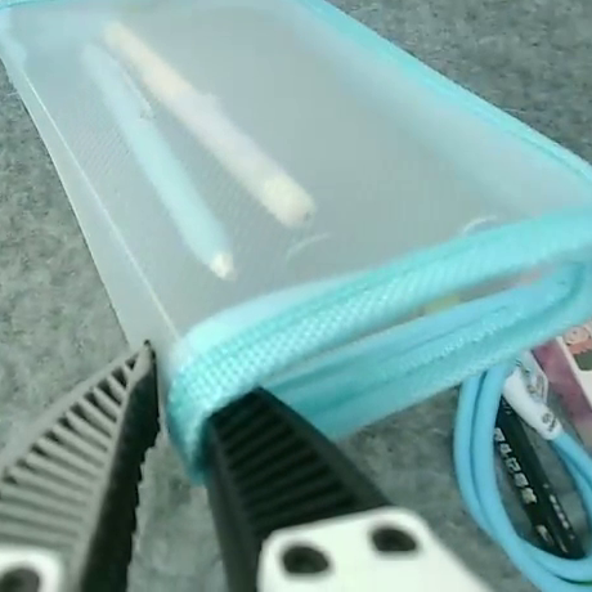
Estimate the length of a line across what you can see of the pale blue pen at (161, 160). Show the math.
Physical span ≈ 1.4 cm
Opposite edges: (142, 172), (173, 153)
Apparent span = sqrt((173 - 142)^2 + (172 - 153)^2) = 36 px
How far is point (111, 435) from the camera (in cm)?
9.7
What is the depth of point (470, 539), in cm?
17.0
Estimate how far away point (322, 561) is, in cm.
7.3
